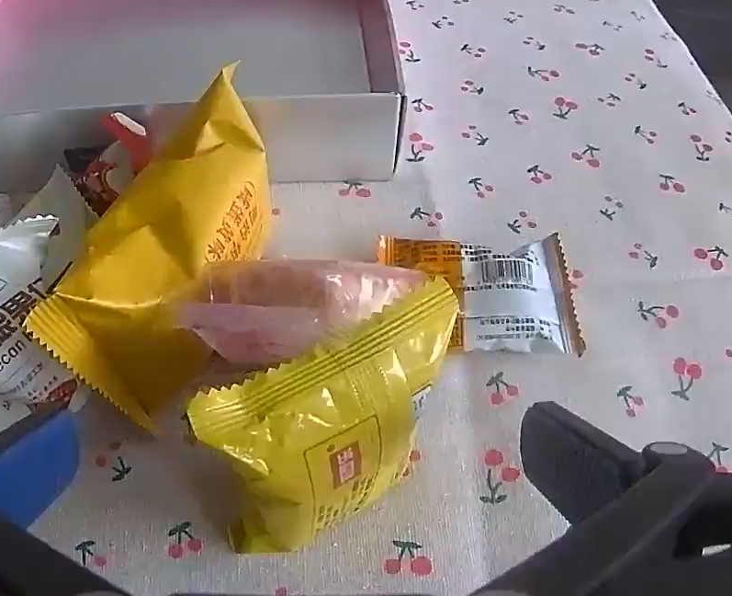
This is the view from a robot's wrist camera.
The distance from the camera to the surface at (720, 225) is 0.29m.
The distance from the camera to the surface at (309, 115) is 0.26m.
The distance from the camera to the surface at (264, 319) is 0.16m.
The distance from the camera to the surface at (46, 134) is 0.25m.
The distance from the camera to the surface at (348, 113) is 0.26m.
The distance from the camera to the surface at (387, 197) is 0.29m.
